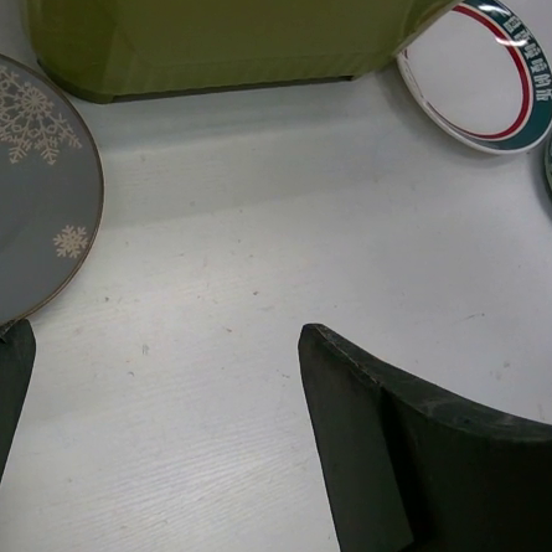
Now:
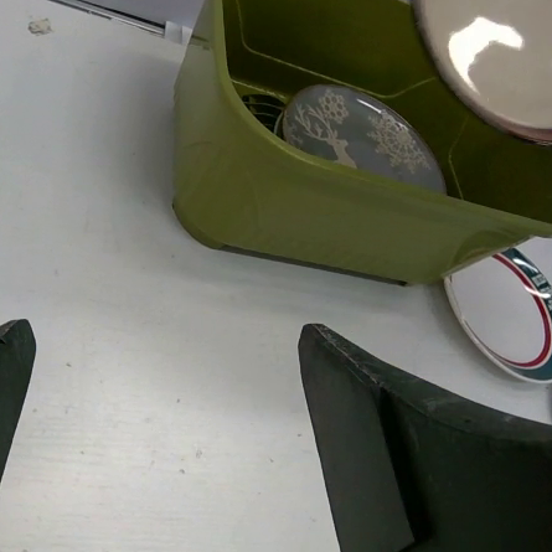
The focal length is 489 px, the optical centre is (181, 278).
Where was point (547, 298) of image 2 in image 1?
[523, 45]
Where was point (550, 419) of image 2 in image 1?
[532, 188]
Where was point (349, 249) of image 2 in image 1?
[268, 56]
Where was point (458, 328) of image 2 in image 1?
[421, 113]
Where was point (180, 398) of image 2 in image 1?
[109, 296]
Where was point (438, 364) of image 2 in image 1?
[403, 163]
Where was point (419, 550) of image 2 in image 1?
on the gripper
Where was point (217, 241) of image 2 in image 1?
[104, 93]
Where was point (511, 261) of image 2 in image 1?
[477, 9]
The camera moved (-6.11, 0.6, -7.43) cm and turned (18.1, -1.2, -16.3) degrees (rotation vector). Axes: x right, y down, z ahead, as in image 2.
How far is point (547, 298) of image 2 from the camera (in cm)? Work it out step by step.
Match in image 1: (523, 45)
Lens distortion: too large to triangulate
Depth ≈ 62.8 cm
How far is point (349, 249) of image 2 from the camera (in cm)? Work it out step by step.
Match in image 1: (268, 56)
Lens distortion: small
Corrected for the turn = (268, 56) rotated by (-18.1, 1.2, 16.3) degrees = (305, 253)
Shift in x = 305 − 349 = -44 px
Pixels from centre = 305 − 181 = 124 px
Depth = (focal length × move right − pixels from centre × move ahead) / shift = (489 × (-6.11) − 124 × (-7.43)) / (-44) = (-2987.79 − (-921.32)) / (-44) = -2066.47 / (-44) = 47.0 cm
